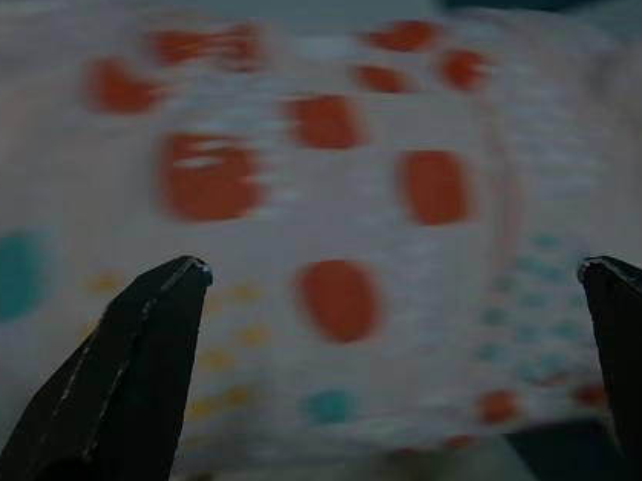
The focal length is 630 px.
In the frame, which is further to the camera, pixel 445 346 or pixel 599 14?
pixel 599 14

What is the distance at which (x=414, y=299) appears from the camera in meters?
0.377

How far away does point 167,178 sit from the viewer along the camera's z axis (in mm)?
377

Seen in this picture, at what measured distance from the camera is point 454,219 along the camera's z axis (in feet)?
1.326

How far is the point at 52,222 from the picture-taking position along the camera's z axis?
35.9cm

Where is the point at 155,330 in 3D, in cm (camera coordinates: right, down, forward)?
(-2.3, 1.2, 8.8)

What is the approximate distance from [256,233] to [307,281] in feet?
0.134

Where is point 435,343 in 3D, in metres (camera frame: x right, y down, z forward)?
(0.068, 0.061, 0.373)

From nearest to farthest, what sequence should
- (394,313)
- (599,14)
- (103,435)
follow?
(103,435)
(394,313)
(599,14)

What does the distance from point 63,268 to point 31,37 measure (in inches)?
7.13

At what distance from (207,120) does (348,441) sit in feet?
0.713

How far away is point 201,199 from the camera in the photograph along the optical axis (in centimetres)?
37.4

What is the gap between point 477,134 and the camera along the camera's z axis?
0.449 metres

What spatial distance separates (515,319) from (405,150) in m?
0.134

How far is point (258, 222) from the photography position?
1.226ft

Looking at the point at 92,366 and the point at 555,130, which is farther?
the point at 555,130

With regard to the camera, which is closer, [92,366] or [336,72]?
[92,366]

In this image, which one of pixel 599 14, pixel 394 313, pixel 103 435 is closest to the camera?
pixel 103 435

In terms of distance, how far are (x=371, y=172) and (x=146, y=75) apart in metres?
0.162

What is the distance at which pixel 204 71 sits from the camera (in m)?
0.433

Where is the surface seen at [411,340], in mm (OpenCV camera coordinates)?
(53, 58, 370)

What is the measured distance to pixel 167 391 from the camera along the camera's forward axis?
92 millimetres

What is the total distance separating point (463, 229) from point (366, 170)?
0.241 ft
